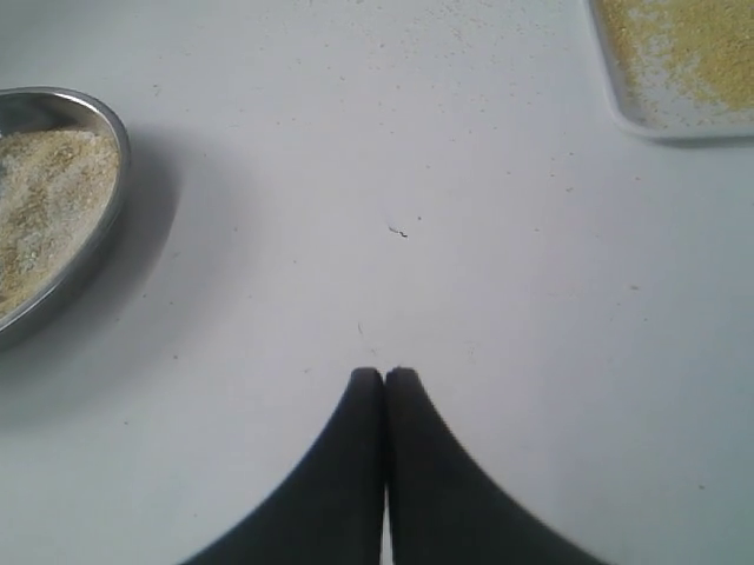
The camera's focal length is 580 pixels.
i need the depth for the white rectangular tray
15.2 inches
